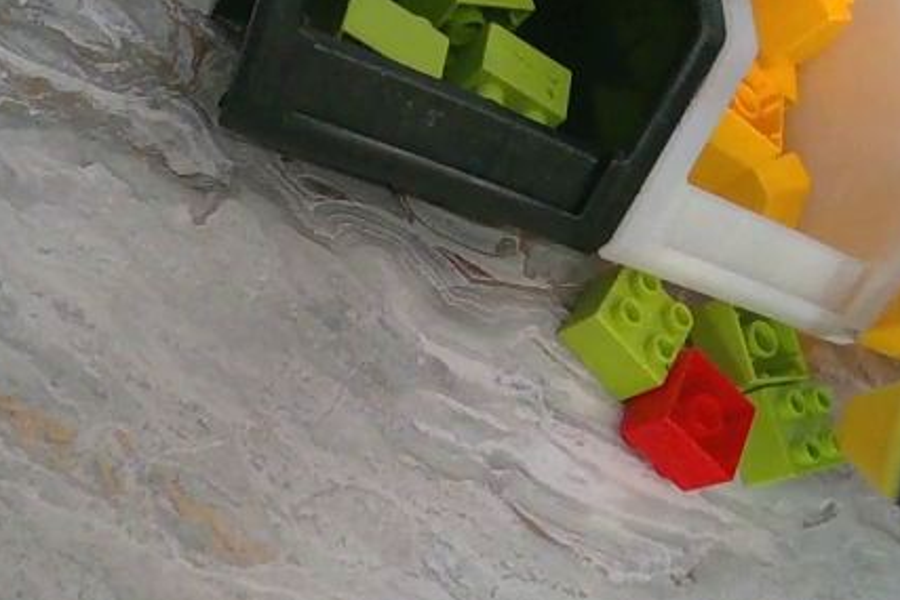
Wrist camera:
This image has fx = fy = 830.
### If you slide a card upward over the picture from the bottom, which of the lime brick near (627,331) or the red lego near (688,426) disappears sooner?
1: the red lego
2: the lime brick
1: the red lego

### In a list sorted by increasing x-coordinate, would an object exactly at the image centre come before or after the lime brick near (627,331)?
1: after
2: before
2: before

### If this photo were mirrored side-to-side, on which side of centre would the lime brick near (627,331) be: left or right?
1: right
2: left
2: left

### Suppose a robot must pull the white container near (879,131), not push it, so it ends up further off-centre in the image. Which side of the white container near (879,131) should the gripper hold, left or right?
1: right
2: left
1: right

